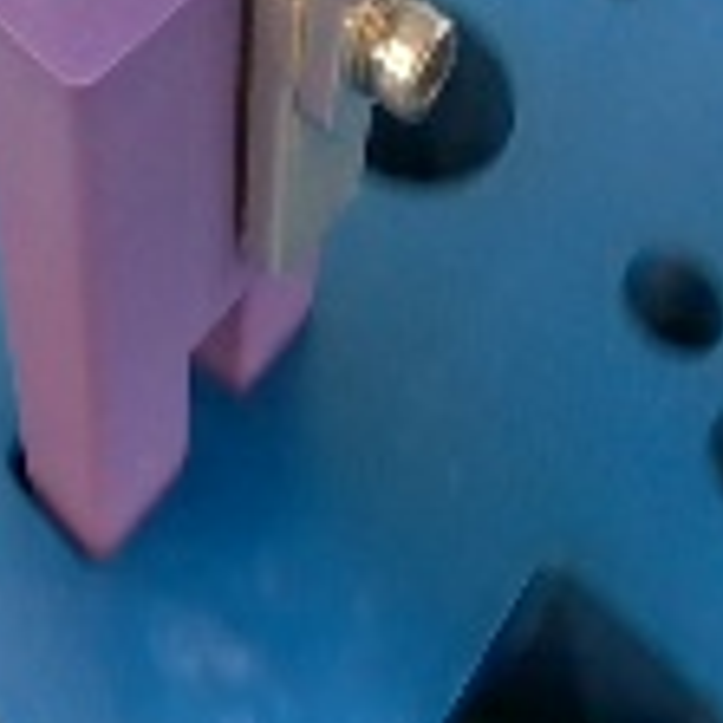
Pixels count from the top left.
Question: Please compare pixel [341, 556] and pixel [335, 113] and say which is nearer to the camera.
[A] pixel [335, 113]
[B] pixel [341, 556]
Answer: [A] pixel [335, 113]

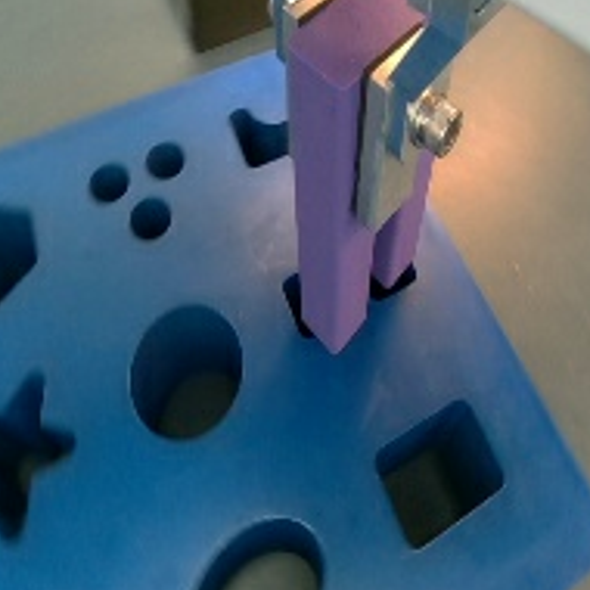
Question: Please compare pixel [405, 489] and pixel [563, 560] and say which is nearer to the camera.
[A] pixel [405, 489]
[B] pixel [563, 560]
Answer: [B] pixel [563, 560]

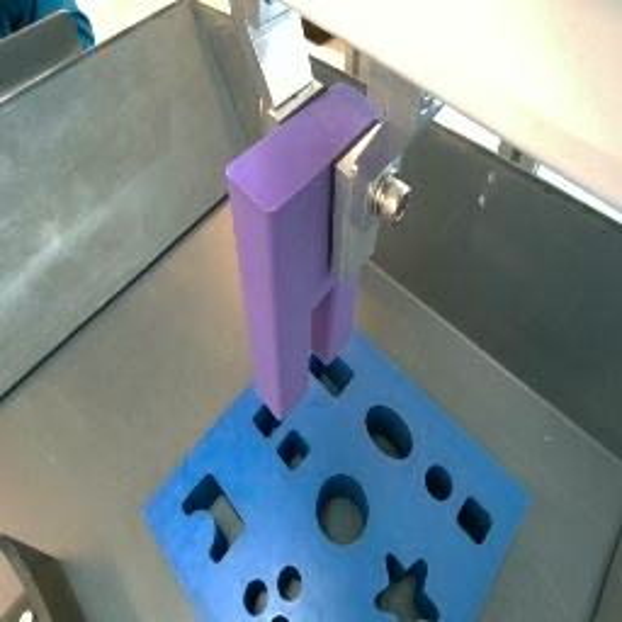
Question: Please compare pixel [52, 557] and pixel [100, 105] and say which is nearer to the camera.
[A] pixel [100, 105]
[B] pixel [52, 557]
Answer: [B] pixel [52, 557]

